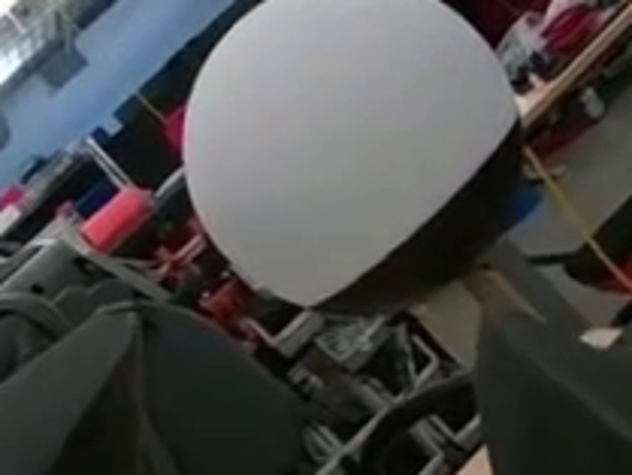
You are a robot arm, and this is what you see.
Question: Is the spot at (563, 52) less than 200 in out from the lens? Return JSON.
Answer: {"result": true}

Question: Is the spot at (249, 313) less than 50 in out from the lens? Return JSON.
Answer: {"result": false}

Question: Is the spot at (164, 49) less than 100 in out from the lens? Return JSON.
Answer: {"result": false}

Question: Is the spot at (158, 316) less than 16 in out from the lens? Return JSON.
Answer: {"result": true}

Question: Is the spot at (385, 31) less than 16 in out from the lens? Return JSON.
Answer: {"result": false}

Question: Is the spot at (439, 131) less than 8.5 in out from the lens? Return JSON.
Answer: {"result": false}

